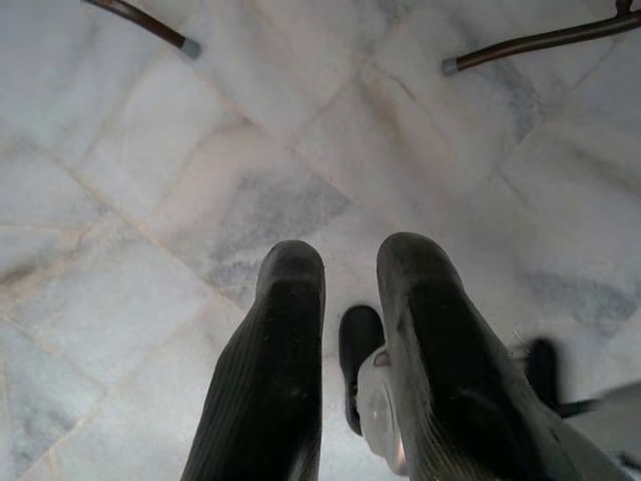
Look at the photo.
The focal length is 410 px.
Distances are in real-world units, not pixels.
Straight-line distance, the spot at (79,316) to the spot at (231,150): 14.0 inches.
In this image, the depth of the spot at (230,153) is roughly 25.6 inches.
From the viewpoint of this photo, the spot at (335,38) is 26.1 inches away.
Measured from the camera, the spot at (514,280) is 25.2 inches away.
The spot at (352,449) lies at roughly 24.3 inches from the camera.
